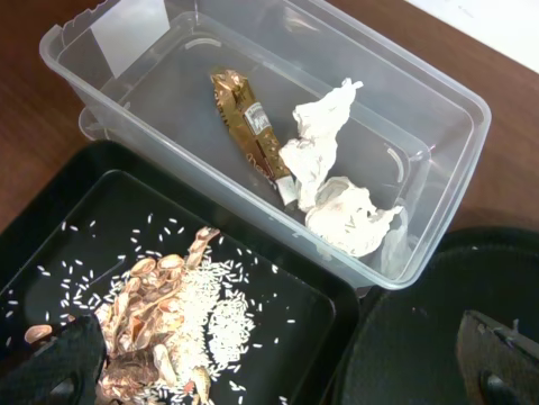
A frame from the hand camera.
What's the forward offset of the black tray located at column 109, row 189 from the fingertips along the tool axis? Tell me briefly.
234 mm forward.
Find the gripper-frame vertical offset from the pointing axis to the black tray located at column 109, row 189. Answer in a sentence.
Go 63 mm down.
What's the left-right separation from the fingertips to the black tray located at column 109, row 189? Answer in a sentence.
It comes to 159 mm left.
